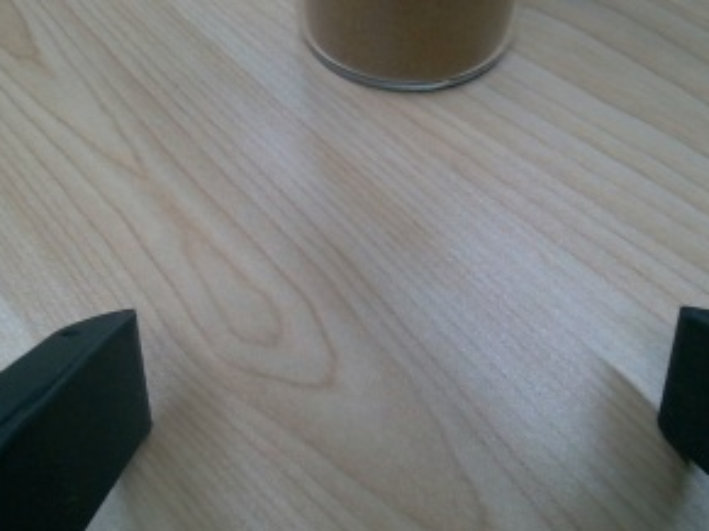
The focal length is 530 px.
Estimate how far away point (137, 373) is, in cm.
7.9
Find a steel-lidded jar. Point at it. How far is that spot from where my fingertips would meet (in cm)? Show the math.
Where the fingertips would meet: at (394, 332), depth ≈ 11.2 cm
Steel-lidded jar: at (412, 45), depth ≈ 12.1 cm
Forward = object depth − fingertip depth = 12.1 − 11.2 = 0.9 cm
Right of the fingertips ≈ 0.5 cm
Down from the fingertips ≈ -6.5 cm
Total distance = √(forward² + right² + down²) = √(0.9² + 0.5² + (-6.5)²) = 6.6 cm
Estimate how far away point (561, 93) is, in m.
0.13
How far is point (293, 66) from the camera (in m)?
0.14
